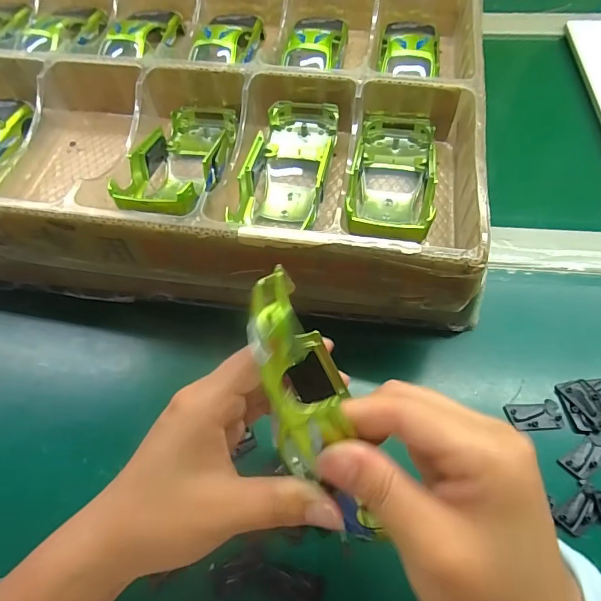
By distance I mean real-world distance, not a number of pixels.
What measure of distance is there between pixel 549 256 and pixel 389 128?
164 mm

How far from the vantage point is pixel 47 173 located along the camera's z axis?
33.4 cm

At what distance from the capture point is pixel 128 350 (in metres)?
0.325

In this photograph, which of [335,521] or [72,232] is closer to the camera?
[335,521]

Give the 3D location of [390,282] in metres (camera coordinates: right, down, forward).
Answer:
(0.054, -0.011, 0.256)

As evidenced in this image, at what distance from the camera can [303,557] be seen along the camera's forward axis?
24.7 centimetres

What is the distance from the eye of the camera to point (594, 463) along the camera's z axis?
0.264m

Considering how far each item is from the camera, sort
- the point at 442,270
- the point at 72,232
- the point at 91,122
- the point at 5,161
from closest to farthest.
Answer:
the point at 442,270 → the point at 72,232 → the point at 5,161 → the point at 91,122

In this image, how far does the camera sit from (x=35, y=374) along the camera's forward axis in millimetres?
308

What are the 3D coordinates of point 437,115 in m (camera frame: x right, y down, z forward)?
(0.102, -0.138, 0.318)

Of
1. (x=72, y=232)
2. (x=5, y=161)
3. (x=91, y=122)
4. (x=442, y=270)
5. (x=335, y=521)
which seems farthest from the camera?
(x=91, y=122)

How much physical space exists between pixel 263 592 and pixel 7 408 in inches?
8.31

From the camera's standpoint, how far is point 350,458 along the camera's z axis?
0.155m

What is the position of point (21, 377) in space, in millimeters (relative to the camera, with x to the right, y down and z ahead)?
(-200, 55, 305)

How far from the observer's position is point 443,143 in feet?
1.097

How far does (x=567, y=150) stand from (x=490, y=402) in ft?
0.885

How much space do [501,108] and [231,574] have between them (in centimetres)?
47.7

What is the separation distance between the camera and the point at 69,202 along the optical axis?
0.255 metres

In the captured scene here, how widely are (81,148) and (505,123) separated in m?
0.403

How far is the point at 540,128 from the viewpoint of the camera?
420 mm

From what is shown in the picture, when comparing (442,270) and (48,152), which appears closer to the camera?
(442,270)

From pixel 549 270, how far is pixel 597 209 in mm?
97

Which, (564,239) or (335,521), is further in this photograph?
(564,239)
